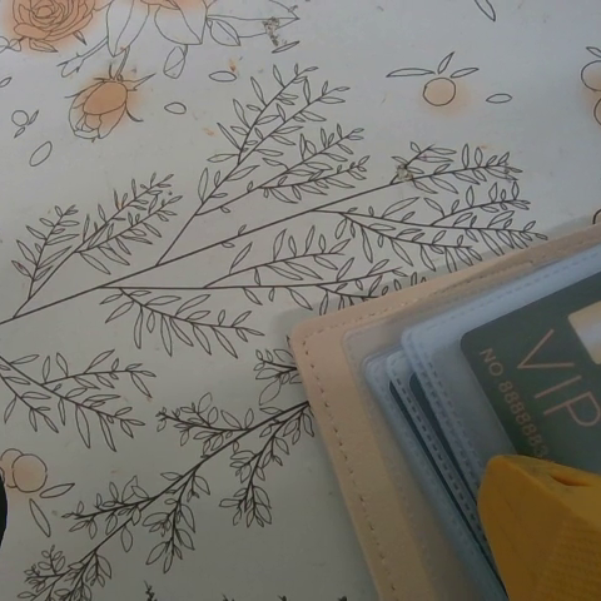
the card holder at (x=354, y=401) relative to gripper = 0.027 metres to the right, 0.002 metres up, 0.023 metres forward
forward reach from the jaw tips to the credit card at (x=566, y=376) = 0.013 metres
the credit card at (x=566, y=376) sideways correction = 0.065 metres to the right
